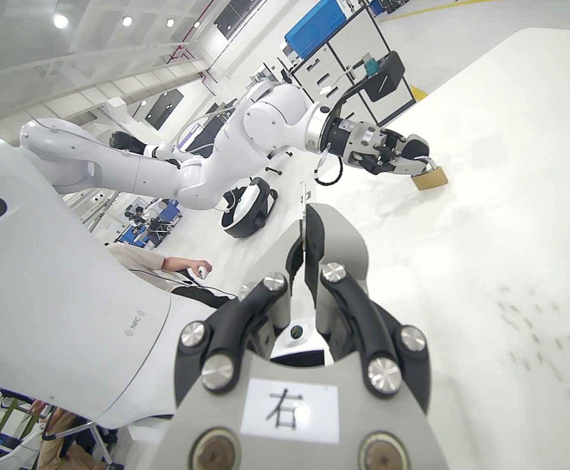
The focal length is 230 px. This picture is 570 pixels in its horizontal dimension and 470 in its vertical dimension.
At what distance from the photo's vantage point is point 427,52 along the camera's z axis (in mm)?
2263

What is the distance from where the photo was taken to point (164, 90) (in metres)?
4.592

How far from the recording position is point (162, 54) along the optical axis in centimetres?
451.3

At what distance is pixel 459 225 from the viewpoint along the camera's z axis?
274mm

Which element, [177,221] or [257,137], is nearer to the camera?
[257,137]

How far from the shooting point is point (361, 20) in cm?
153.1

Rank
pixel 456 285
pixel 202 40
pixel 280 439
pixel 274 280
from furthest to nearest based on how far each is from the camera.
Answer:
pixel 202 40 > pixel 456 285 > pixel 274 280 > pixel 280 439

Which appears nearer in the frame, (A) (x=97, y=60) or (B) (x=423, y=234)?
(B) (x=423, y=234)

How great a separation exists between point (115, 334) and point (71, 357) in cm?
5.7

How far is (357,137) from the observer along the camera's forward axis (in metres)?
0.324

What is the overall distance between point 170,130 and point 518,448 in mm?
6075

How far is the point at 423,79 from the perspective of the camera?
199.9cm

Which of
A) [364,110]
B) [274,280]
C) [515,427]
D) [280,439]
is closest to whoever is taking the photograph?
[280,439]

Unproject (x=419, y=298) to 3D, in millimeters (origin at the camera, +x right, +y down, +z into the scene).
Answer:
(158, 75, 261)

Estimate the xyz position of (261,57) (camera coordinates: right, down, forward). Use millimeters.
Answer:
(-515, -4016, 4814)

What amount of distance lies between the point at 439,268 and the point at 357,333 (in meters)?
0.253

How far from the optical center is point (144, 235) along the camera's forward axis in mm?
3912

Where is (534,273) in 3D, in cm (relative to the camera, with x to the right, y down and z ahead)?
(23.2, 3.7, 19.2)

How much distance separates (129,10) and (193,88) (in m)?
1.916

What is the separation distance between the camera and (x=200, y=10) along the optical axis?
14.351 ft

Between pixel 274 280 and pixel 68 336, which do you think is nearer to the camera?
pixel 274 280

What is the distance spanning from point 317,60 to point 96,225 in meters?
4.410

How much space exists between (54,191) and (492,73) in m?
0.801
